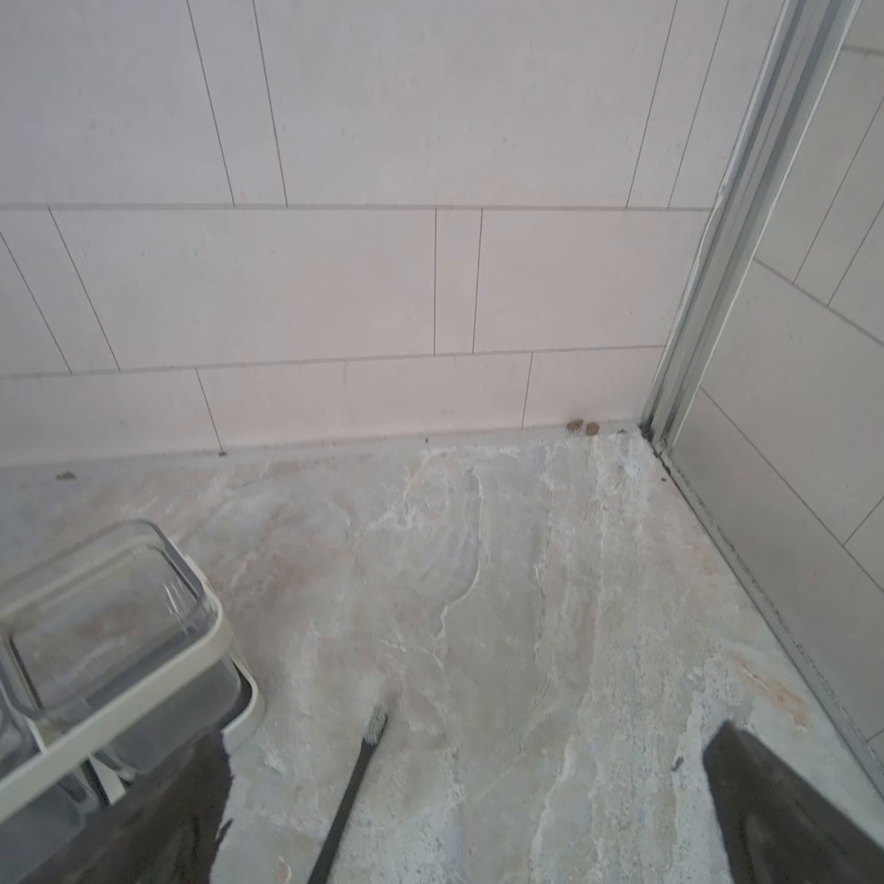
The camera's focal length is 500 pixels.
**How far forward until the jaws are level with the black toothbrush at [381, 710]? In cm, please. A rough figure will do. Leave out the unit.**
15

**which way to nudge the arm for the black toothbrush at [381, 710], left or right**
left

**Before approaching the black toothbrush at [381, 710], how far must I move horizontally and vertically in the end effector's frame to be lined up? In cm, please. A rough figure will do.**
6 to the left / 17 down

